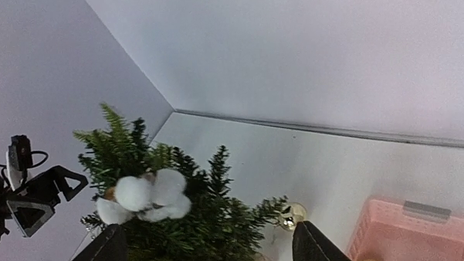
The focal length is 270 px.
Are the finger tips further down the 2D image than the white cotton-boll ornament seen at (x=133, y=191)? Yes.
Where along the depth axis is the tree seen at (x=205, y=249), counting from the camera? Maybe 216 mm.
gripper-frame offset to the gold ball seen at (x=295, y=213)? The hand-frame displacement from the fingertips to the gold ball seen at (x=295, y=213) is 157 mm to the right, 288 mm down and 245 mm forward.
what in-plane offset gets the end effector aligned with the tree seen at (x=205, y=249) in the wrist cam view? About 4 mm to the left and 126 mm down.
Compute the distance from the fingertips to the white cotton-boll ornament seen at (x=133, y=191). That's about 101 mm.
